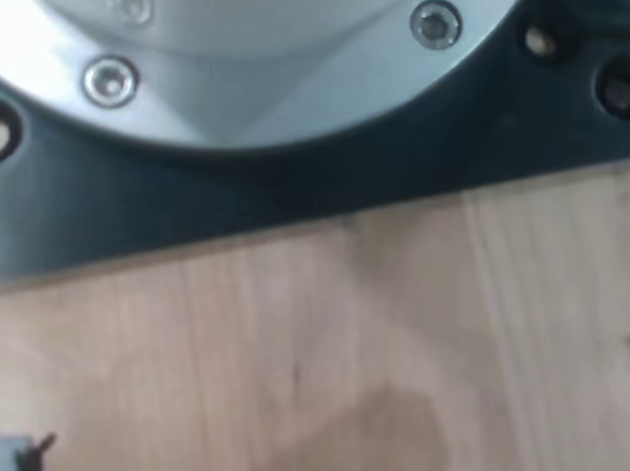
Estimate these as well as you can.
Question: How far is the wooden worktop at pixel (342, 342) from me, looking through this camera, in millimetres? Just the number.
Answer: 184

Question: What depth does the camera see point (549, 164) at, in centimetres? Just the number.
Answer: 18.2

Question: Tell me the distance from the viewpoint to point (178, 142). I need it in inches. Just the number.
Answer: 6.5

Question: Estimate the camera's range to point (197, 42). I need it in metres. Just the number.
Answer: 0.127

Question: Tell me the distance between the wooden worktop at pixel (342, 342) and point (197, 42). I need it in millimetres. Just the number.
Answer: 73

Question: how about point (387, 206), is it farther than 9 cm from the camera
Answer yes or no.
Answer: yes

